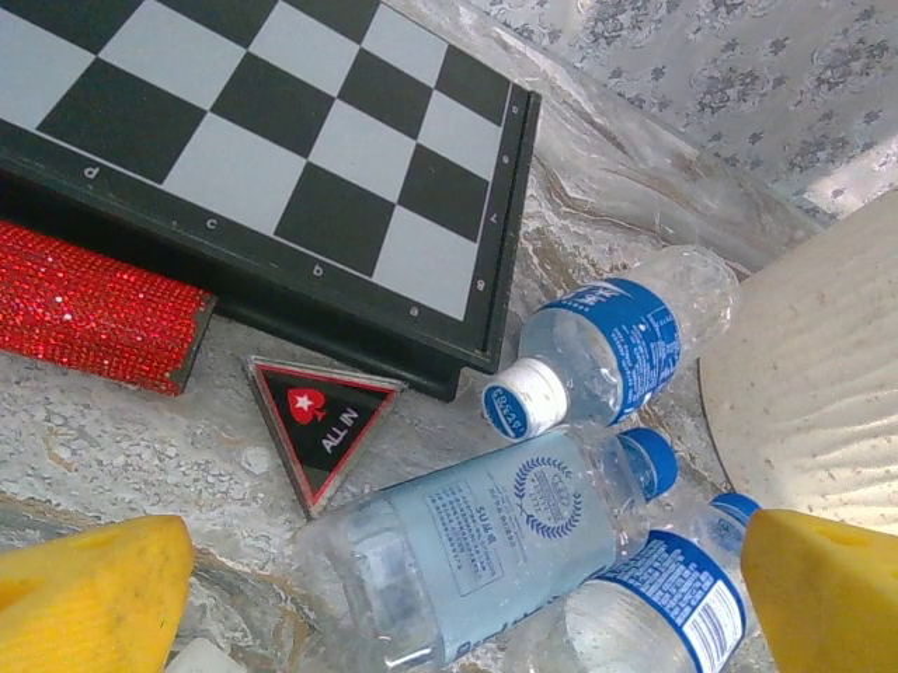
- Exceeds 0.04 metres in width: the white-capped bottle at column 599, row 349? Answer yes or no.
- Yes.
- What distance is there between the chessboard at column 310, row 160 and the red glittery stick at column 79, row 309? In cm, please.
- About 10.1 centimetres.
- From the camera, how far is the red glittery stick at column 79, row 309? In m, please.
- About 0.165 metres.
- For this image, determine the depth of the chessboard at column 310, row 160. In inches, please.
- About 8.7 inches.
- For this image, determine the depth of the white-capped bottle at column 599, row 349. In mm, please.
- About 230 millimetres.
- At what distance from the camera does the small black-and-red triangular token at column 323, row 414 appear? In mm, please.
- About 218 millimetres.
